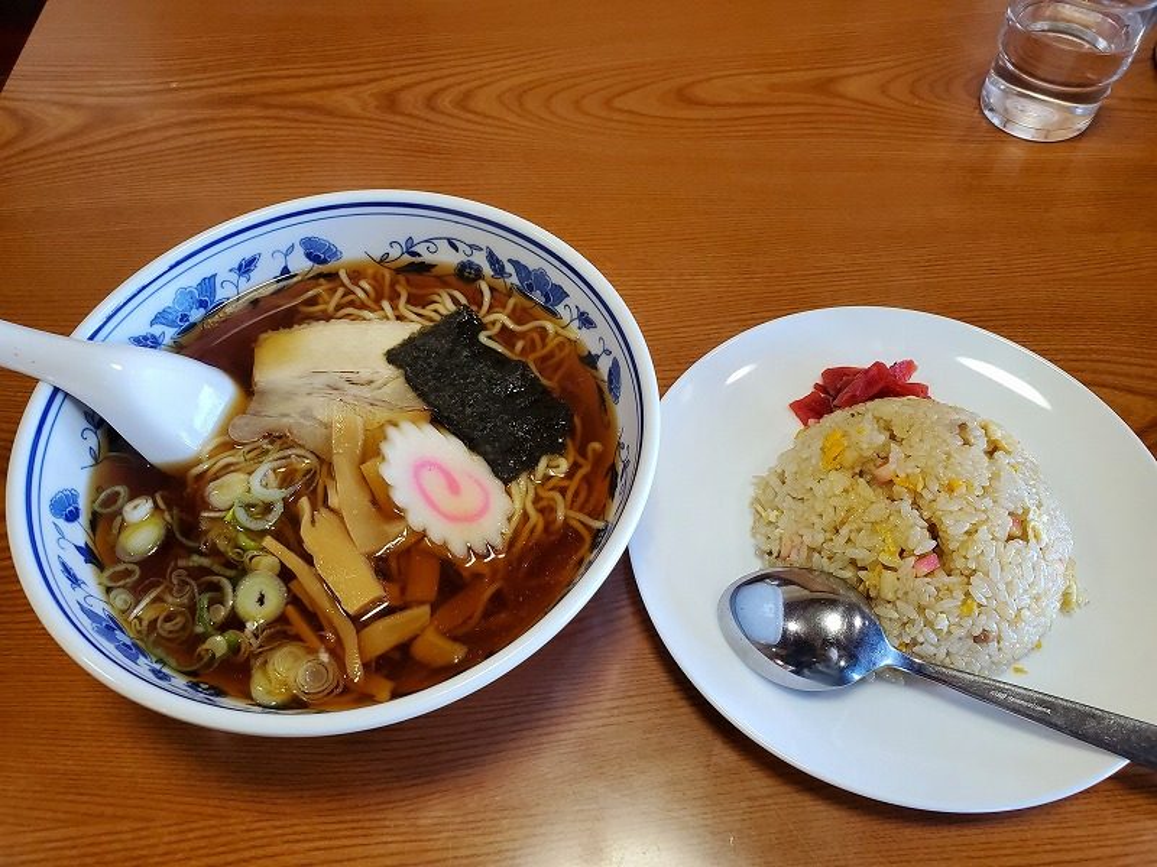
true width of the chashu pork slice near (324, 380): 4.3 centimeters
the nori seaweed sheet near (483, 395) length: 5.8 centimeters
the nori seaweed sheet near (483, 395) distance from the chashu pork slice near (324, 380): 5.2 centimeters
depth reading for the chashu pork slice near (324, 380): 37.6 centimeters
